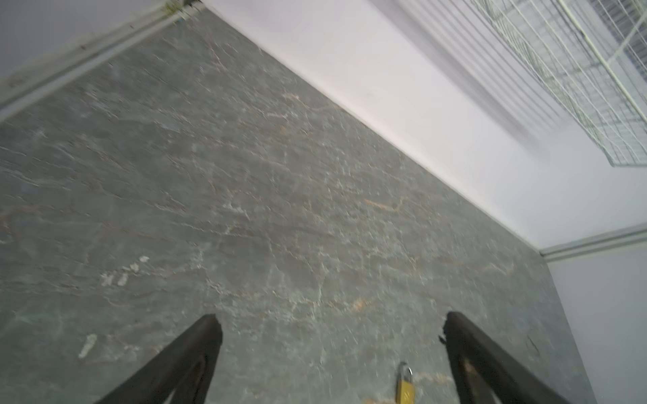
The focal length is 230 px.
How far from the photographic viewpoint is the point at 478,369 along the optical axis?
7.5 centimetres

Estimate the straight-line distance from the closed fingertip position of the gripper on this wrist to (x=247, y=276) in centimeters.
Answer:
19.4

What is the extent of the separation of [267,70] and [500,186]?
0.639 m

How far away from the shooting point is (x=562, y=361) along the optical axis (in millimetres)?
522

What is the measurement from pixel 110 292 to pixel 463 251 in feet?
1.914

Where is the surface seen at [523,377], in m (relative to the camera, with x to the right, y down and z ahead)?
(0.054, 0.046, 0.062)

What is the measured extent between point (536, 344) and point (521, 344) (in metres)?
0.063

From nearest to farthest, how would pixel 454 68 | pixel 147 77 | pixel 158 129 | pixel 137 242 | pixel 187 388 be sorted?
pixel 187 388 < pixel 137 242 < pixel 158 129 < pixel 147 77 < pixel 454 68

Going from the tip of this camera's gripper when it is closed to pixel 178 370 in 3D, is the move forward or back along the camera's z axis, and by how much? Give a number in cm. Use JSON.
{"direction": "back", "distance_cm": 2.3}

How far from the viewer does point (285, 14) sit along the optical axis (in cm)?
42.8

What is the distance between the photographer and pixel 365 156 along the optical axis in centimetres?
47.0

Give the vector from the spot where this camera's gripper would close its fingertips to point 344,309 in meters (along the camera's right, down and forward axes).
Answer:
(0.023, 0.088, 0.210)

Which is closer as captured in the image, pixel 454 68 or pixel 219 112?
pixel 219 112

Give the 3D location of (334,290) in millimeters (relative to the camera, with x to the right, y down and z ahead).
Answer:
(9, 116, 308)

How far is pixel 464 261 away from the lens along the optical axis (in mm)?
491

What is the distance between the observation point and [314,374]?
0.253 m

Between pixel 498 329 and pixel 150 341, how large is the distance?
57.2 centimetres

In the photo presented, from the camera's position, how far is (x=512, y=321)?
488mm

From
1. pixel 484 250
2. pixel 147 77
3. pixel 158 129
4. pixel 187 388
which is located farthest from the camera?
pixel 484 250

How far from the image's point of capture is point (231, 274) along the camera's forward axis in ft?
0.835

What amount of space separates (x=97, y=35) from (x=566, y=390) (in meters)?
1.018

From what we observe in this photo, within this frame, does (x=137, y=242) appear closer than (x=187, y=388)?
No

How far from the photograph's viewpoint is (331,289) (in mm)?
307

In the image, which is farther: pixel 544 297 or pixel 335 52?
pixel 544 297

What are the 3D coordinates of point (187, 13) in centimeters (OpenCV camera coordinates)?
(-24.4, -30.3, 39.6)

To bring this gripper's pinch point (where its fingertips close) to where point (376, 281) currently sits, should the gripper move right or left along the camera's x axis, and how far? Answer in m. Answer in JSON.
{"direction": "right", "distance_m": 0.077}

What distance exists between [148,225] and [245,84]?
262mm
